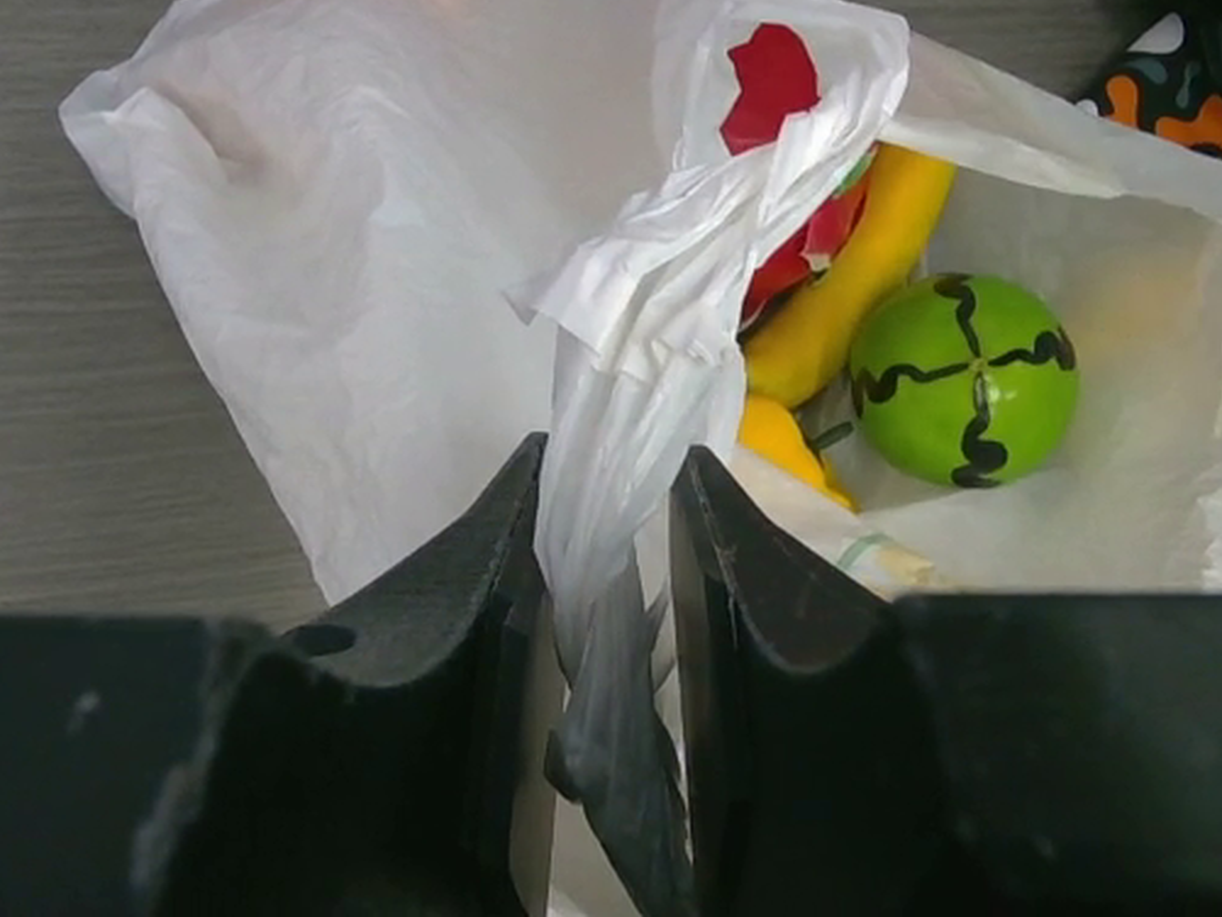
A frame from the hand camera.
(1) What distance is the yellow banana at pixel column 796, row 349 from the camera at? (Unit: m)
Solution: 0.376
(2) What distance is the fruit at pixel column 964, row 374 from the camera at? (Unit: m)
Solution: 0.328
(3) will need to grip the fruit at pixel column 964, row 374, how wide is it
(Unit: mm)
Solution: 78
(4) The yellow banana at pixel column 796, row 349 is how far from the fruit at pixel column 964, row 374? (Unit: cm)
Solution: 7.0
